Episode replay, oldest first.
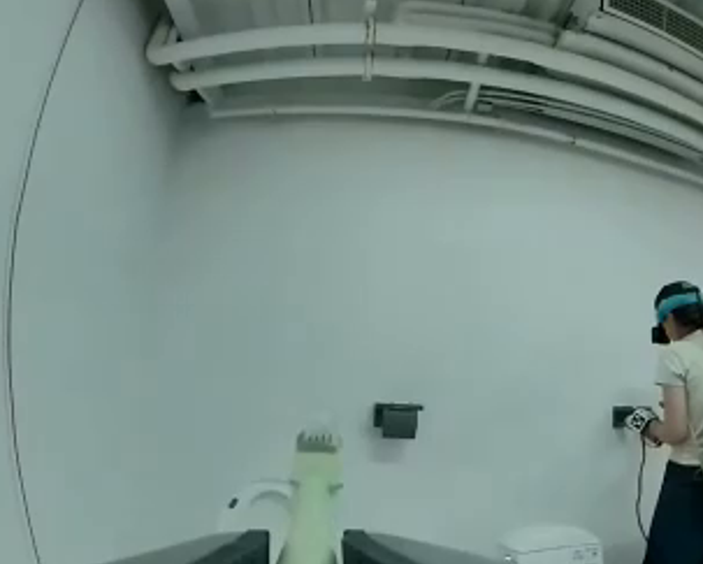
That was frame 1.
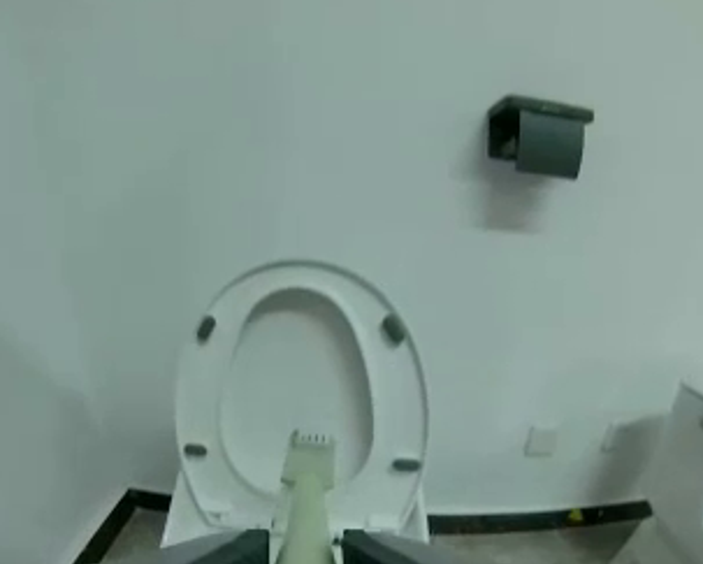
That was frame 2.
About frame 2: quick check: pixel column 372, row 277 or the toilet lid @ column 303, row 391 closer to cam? the toilet lid @ column 303, row 391
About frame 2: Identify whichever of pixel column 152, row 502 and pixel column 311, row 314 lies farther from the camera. pixel column 152, row 502
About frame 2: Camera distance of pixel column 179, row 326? 78.4 centimetres
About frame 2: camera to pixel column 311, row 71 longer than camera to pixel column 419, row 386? yes
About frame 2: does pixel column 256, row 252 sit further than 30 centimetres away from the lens yes
